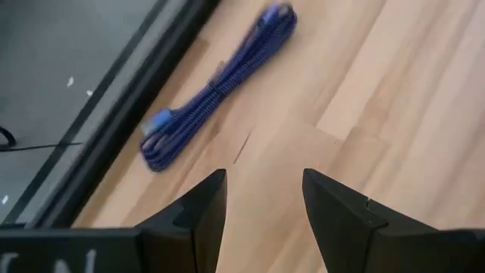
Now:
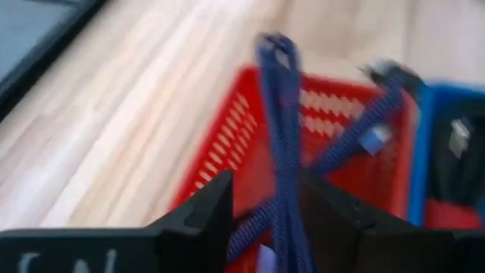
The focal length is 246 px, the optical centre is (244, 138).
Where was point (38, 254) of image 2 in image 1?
on the gripper
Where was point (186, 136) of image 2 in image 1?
out of view
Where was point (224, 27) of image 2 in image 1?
out of view
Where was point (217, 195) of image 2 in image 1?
on the gripper
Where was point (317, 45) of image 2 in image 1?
out of view
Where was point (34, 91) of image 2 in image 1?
out of view
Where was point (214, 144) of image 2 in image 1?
out of view
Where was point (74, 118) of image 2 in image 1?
out of view
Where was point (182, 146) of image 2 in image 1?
out of view
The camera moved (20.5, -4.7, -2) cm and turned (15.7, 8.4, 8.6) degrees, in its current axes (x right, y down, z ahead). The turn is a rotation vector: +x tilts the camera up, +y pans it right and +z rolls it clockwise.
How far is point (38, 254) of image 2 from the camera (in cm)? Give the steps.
Match in image 1: it moves with the camera, so can't triangulate
Estimated depth ≈ 3.6 cm
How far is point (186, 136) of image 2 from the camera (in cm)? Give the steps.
Match in image 1: out of view, so can't triangulate
Estimated depth ≈ 22.5 cm
